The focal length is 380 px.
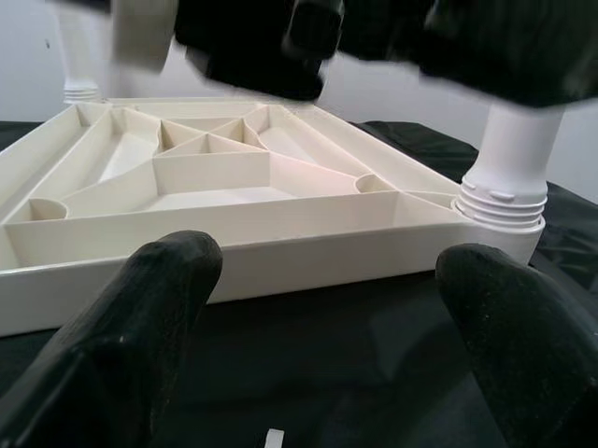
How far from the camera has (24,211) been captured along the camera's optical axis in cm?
20.5

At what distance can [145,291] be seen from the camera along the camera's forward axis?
6.7 cm

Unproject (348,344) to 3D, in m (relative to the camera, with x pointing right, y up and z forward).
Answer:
(0.025, -0.068, 0.205)

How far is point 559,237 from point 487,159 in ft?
0.410

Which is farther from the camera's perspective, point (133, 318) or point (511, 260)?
point (511, 260)

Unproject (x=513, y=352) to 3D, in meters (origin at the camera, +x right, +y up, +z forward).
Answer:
(0.039, -0.025, 0.069)

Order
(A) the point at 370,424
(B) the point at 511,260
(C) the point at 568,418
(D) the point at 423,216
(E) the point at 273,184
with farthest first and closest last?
(E) the point at 273,184 → (D) the point at 423,216 → (A) the point at 370,424 → (B) the point at 511,260 → (C) the point at 568,418

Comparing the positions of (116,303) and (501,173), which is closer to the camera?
(116,303)

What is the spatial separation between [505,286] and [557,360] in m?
0.017

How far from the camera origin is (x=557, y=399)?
0.196 ft

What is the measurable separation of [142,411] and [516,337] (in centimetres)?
6.7

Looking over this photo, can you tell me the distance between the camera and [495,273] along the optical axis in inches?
3.12

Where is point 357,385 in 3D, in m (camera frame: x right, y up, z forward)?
(0.027, -0.080, 0.181)

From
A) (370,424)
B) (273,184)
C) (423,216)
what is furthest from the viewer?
(273,184)

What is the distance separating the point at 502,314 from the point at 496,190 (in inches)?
7.47

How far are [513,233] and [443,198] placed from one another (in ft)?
0.174

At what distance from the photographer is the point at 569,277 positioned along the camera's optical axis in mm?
258

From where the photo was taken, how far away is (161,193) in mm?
315

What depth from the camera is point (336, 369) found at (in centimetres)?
19.0

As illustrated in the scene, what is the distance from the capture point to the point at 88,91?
0.520 m

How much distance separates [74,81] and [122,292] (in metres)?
0.579

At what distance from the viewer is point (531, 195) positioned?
0.786ft

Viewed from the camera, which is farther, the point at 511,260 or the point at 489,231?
the point at 489,231
